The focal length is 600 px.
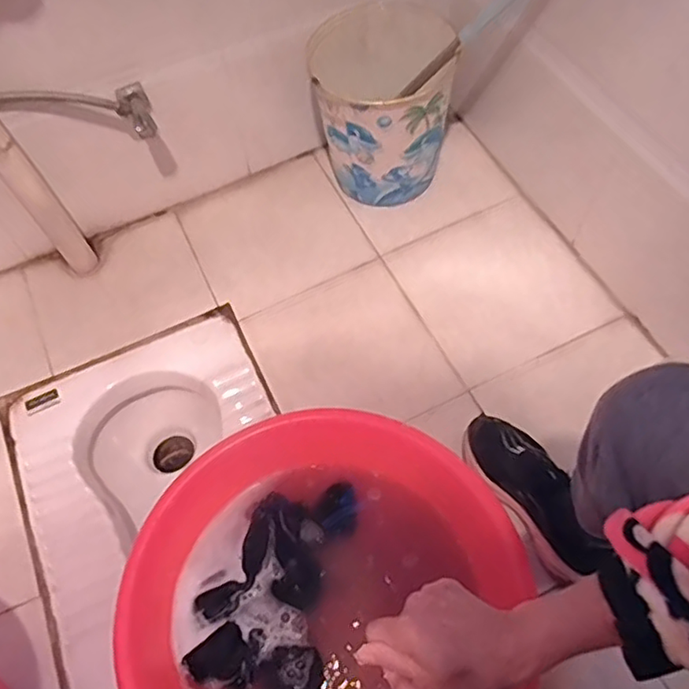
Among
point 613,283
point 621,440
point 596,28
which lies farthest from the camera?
point 613,283

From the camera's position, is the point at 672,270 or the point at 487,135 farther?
the point at 487,135

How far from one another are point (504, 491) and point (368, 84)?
770mm

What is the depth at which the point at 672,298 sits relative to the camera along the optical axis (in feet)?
3.04

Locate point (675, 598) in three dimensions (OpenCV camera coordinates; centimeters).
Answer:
(19.6, 15.1, 35.7)

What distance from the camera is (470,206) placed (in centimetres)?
120.3

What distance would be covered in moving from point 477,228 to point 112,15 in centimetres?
70.4

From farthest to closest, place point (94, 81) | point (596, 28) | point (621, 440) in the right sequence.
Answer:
point (94, 81), point (596, 28), point (621, 440)

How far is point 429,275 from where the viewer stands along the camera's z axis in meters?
1.12

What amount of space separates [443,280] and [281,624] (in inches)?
25.21

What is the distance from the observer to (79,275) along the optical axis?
45.77 inches

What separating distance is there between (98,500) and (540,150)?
37.91 inches

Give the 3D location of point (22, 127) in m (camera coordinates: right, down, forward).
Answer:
(-0.515, -0.346, 0.968)

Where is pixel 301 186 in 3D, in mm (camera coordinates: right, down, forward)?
(-88, -327, 1257)

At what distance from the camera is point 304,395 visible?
1.00 meters

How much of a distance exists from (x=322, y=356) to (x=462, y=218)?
40.9 cm

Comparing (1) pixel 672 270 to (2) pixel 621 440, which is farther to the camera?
(1) pixel 672 270

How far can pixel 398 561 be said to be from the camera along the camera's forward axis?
79.9cm

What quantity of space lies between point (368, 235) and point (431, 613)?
83.5 centimetres

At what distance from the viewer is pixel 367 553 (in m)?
0.81

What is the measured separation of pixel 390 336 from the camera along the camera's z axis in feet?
3.46

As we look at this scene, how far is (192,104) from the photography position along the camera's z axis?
1069mm
